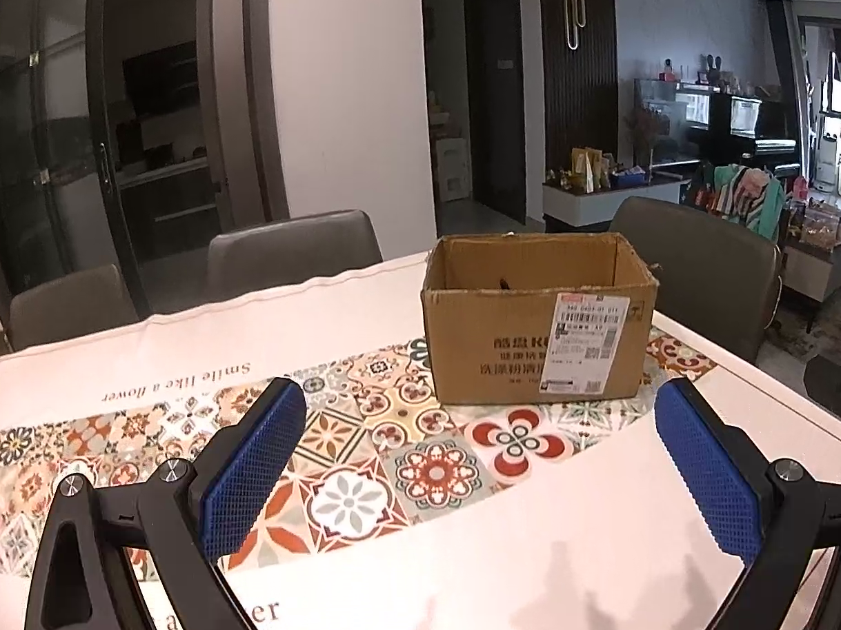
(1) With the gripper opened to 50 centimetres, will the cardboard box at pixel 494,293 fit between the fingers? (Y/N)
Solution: Y
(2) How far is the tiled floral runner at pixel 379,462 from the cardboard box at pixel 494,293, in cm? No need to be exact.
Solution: 21 centimetres
